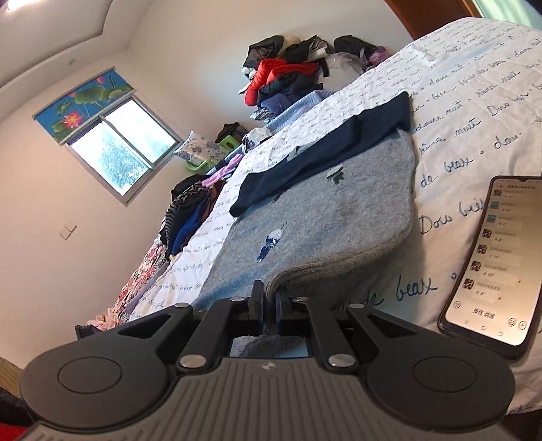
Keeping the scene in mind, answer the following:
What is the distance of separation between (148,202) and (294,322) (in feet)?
8.599

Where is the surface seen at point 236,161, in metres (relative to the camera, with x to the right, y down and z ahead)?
(-0.175, -0.353, 1.327)

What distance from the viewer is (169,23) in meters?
2.166

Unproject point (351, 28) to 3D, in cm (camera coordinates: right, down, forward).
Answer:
(79.4, -192.4, 181.5)

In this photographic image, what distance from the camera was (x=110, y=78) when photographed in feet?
7.584

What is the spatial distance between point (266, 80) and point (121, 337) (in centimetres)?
220.8

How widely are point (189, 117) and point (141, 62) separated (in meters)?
1.150

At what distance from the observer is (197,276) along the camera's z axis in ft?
1.898

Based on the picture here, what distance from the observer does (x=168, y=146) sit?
9.024ft

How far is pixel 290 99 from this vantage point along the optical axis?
1.844 metres

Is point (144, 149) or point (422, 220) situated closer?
point (422, 220)

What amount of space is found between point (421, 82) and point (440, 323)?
0.485 meters

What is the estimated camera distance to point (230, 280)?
40.3 cm

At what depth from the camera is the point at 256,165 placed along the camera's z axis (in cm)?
87.7

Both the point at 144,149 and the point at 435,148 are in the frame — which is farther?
the point at 144,149

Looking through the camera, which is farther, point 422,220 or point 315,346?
point 422,220

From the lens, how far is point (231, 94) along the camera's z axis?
2.762 m
